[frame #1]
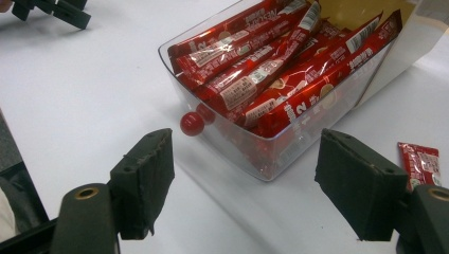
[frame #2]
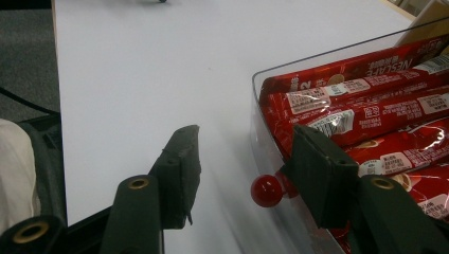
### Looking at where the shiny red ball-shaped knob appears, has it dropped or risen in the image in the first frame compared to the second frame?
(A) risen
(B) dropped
(A)

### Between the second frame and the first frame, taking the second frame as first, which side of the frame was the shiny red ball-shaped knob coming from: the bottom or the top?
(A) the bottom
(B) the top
(A)

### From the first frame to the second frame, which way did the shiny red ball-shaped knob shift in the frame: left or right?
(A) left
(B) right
(B)

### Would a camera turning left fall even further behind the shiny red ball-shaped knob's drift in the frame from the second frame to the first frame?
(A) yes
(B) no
(B)

